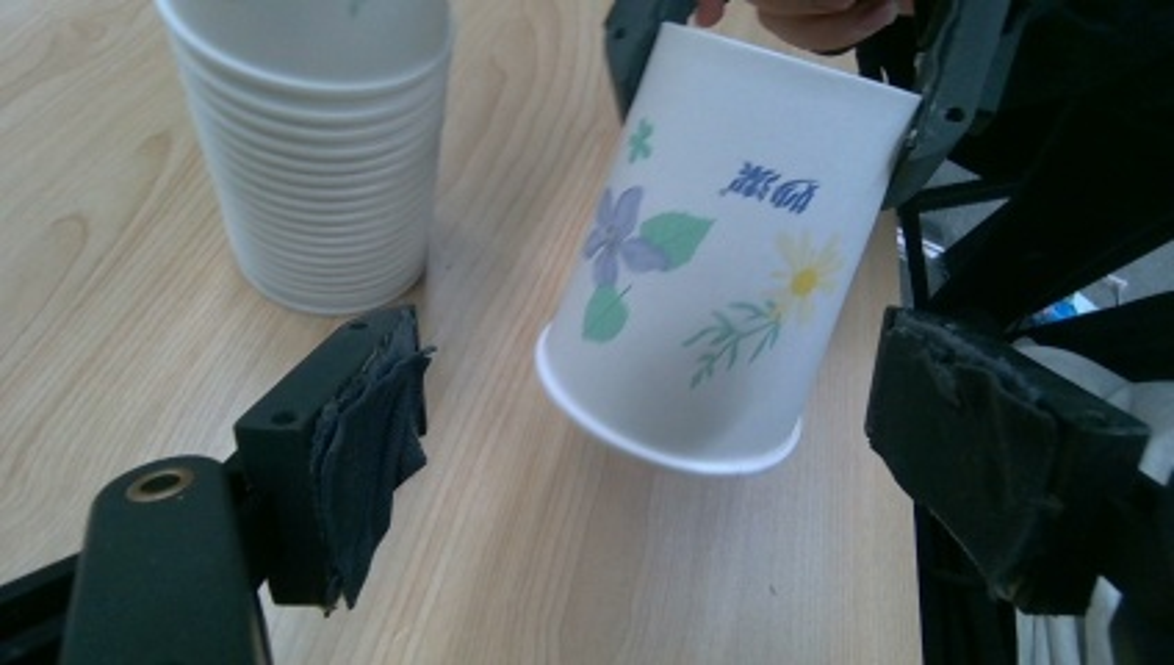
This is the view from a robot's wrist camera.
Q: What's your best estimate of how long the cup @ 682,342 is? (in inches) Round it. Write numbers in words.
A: Three inches
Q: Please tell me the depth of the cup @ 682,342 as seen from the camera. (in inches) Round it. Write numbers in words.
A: Five inches
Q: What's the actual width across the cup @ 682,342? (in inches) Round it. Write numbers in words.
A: Two inches
